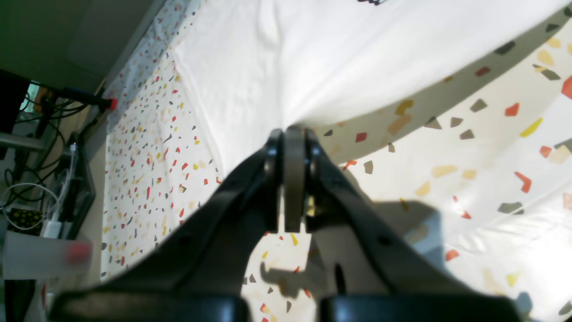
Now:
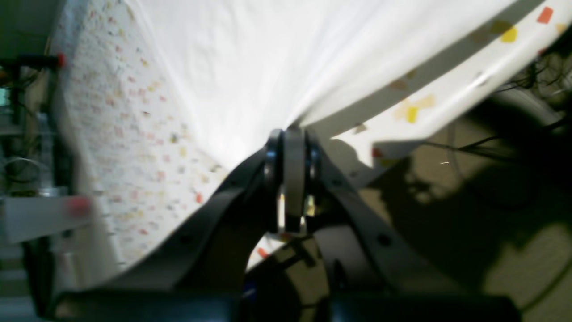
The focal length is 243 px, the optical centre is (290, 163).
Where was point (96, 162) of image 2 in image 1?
[113, 211]
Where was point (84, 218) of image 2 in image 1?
[80, 267]
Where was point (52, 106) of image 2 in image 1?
[87, 138]
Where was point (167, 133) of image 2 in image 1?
hidden
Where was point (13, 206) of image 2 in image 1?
[13, 242]
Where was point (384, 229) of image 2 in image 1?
on the gripper
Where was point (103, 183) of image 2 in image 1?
[112, 236]
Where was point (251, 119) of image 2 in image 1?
[299, 243]
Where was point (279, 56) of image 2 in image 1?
hidden
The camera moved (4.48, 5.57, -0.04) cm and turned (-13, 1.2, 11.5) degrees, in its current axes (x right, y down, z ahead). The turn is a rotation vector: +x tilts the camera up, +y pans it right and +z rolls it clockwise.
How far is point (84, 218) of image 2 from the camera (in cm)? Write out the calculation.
Same point in image 1: (80, 267)
Lens distortion: small
With the camera's turn undone = (80, 267) rotated by (13, -1.2, -11.5) degrees = (107, 245)
Shift in y = 245 − 218 = 27 px
Pixels from centre = 245 − 163 = 82 px
Depth = (focal length × move down − pixels from centre × move ahead) ÷ shift = (243 × 5.57 − 82 × (-0.04)) ÷ 27 = (1353.51 − (-3.28)) ÷ 27 = 1356.79 ÷ 27 = 50.3 cm
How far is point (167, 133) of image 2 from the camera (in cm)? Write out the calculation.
Same point in image 1: hidden, so can't triangulate
Estimated depth ≈ 29.6 cm
